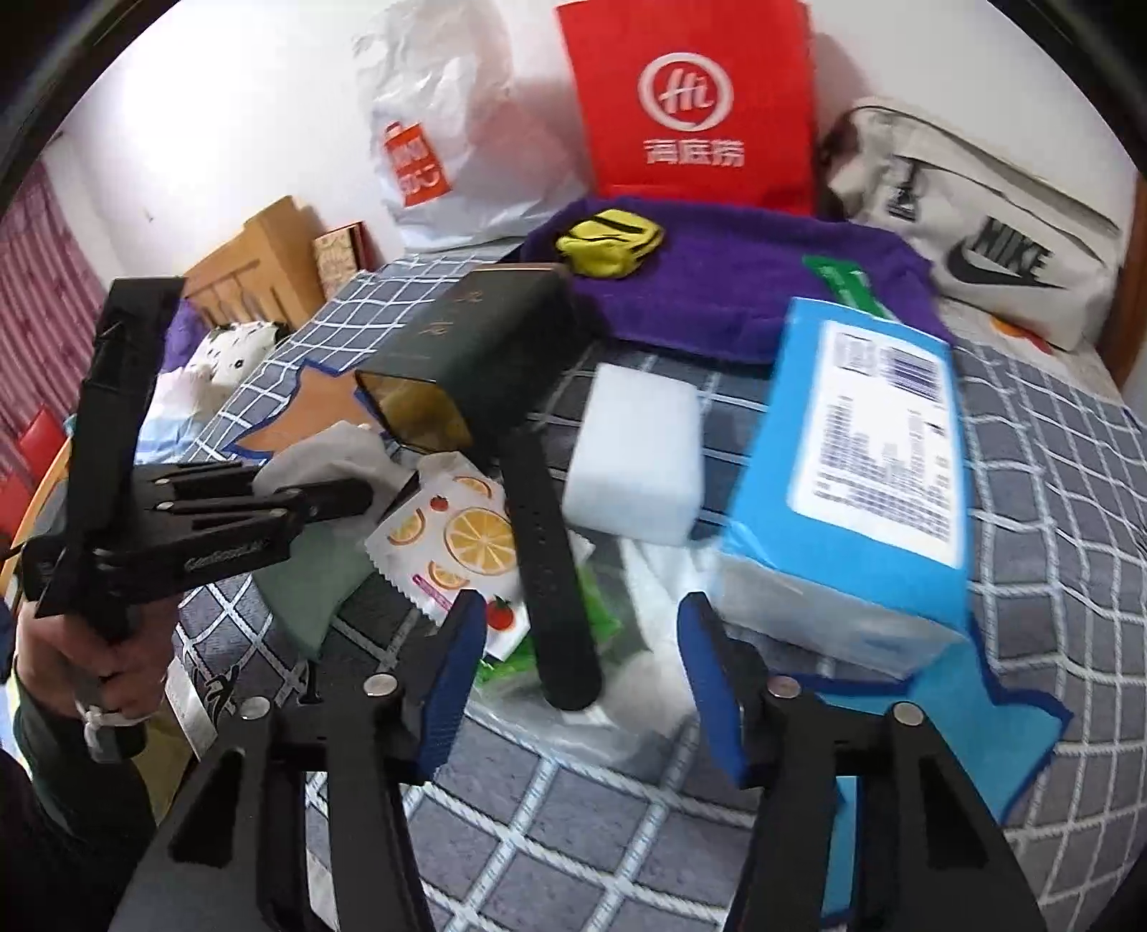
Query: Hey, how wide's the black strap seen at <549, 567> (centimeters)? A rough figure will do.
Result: 2 cm wide.
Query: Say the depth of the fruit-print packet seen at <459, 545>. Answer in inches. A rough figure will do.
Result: Somewhere near 6 in.
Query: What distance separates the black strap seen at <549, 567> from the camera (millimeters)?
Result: Close to 151 mm.
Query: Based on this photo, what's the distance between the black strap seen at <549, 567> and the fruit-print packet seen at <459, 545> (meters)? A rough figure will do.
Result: Approximately 0.04 m.
